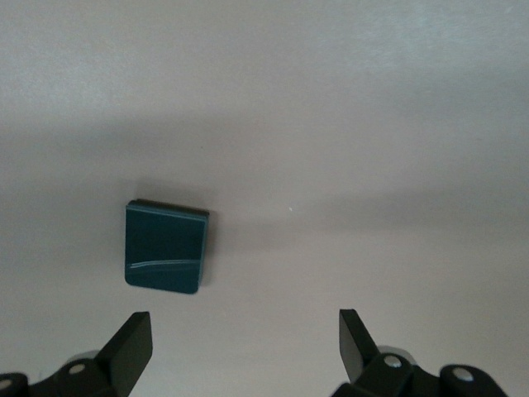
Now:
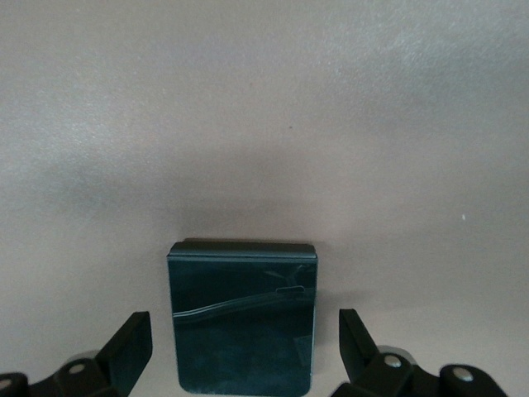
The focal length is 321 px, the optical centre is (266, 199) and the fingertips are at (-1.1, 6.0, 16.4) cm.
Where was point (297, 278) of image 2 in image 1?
[194, 228]
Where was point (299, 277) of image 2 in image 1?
[196, 227]
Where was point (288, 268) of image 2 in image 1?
[192, 222]
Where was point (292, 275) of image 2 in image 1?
[192, 226]
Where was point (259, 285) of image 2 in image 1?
[175, 229]
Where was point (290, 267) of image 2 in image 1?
[192, 221]
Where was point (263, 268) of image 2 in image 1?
[177, 220]
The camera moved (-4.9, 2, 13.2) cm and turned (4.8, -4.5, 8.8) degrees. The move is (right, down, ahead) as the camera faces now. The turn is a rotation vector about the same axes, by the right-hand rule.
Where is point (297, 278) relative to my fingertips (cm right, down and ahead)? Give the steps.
Match in image 1: (194, 228)
Lens distortion: small
Corrected for the turn = (194, 228) rotated by (-4.8, 4.5, -8.8) degrees = (227, 263)
Disparity in x = 227 - 297 = -70 px
Pixels from centre = 227 - 266 = -39 px
Depth = (focal length × move right - pixels from centre × move ahead) / disparity = (321 × (-4.9) - (-39) × 13.2) / (-70) = (-1572.9 - (-514.8)) / (-70) = -1058.1 / (-70) = 15.1 cm
Right of the camera = (x - centre x) × depth / focal length = (297 - 266) × 15.1 / 321 = 1.5 cm
Down from the camera = (y - centre y) × depth / focal length = (278 - 199) × 15.1 / 321 = 3.7 cm
From the fingertips = (right, down, depth) - fingertips = (1.5, 3.7, 15.1) - (-1.1, 6.0, 16.4) = (2.6, -2.3, -1.3) cm
Is that point where the fingertips would close? no
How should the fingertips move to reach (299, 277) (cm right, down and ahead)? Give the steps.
Match in image 1: (196, 227)
Lens distortion: small
Corrected for the turn = (196, 227) rotated by (-4.8, 4.5, -8.8) degrees = (228, 262)
Disparity in x = 228 - 299 = -71 px
Pixels from centre = 228 - 266 = -38 px
Depth = (focal length × move right - pixels from centre × move ahead) / disparity = (321 × (-4.9) - (-38) × 13.2) / (-71) = (-1572.9 - (-501.6)) / (-71) = -1071.3 / (-71) = 15.1 cm
Right of the camera = (x - centre x) × depth / focal length = (299 - 266) × 15.1 / 321 = 1.6 cm
Down from the camera = (y - centre y) × depth / focal length = (277 - 199) × 15.1 / 321 = 3.7 cm
From the fingertips = (right, down, depth) - fingertips = (1.6, 3.7, 15.1) - (-1.1, 6.0, 16.4) = (2.7, -2.3, -1.3) cm
Is that point where the fingertips would close? no
